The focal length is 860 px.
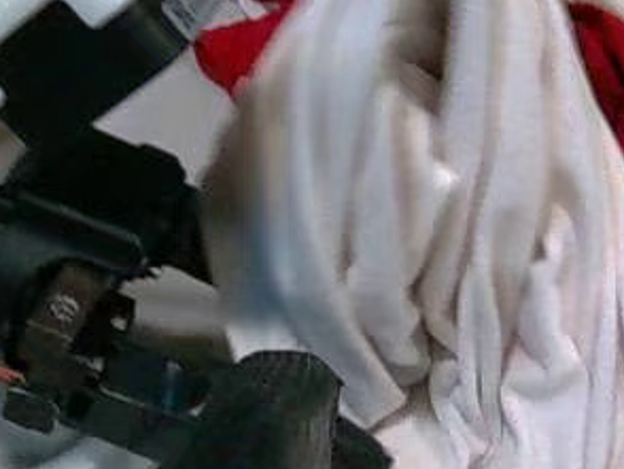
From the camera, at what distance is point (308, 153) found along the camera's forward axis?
7.97 inches

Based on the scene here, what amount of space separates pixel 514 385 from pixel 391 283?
49mm

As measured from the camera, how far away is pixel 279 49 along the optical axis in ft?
0.683

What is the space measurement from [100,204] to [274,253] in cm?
4.2

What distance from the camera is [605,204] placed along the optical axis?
21.4 cm

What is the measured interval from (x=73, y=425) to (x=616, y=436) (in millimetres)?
137

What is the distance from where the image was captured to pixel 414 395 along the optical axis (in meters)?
0.240

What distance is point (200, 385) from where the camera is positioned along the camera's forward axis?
0.211 meters

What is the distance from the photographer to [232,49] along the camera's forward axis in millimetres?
436

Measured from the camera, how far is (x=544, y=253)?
0.702ft

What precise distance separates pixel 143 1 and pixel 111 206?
0.062 m

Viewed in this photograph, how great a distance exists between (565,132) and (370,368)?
77 millimetres

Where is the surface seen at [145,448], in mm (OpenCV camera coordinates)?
(-40, 53, 214)

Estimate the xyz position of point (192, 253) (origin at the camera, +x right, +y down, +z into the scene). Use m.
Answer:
(-0.031, 0.005, 0.233)

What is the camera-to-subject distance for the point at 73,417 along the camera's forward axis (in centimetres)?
21.1

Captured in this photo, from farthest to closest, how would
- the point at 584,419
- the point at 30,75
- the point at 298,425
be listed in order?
1. the point at 584,419
2. the point at 30,75
3. the point at 298,425

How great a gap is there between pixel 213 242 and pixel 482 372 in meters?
0.079

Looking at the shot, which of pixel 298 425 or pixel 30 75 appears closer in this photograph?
pixel 298 425

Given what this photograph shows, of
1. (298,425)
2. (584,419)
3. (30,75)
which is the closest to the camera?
(298,425)

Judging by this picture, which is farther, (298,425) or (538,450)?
(538,450)

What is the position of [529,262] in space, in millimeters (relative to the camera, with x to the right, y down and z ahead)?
(55, 7, 213)

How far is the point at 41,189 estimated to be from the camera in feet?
0.685
